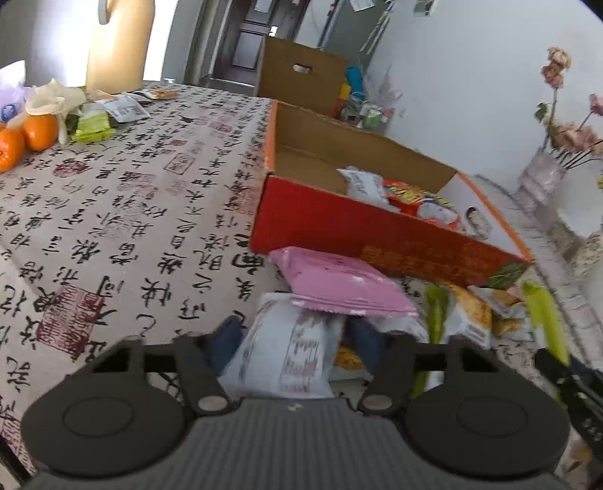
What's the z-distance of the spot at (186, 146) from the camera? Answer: 31.3 cm
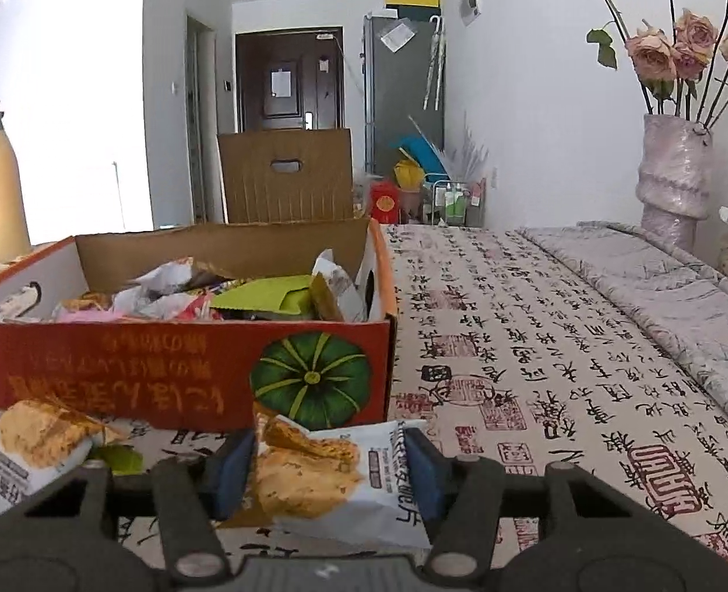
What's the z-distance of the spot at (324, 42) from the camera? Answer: 413.9 cm
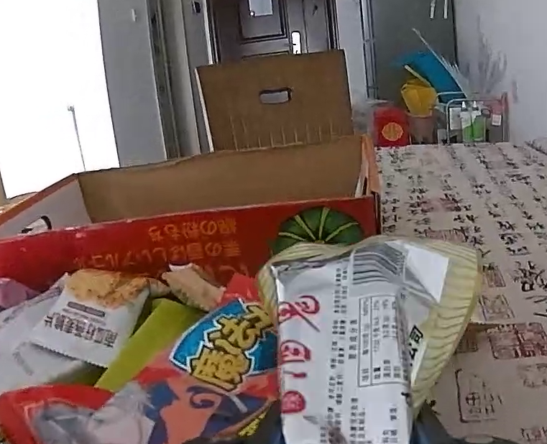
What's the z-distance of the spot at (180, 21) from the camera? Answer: 406.0 cm
